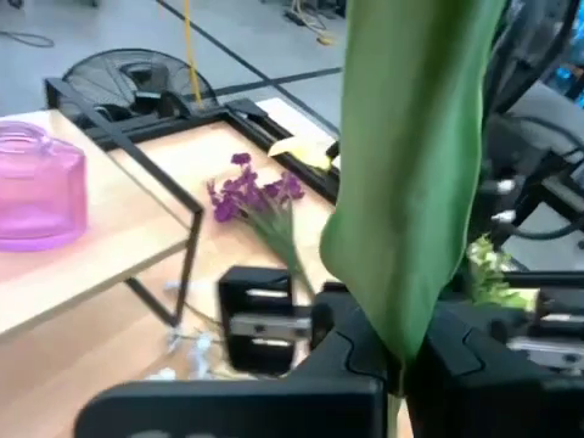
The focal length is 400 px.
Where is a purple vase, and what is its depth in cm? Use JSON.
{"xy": [20, 168], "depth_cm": 23.5}
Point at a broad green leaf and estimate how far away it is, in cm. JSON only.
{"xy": [420, 40], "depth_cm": 5.6}
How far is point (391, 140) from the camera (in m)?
0.06
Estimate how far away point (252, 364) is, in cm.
20.2
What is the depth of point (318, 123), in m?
2.67
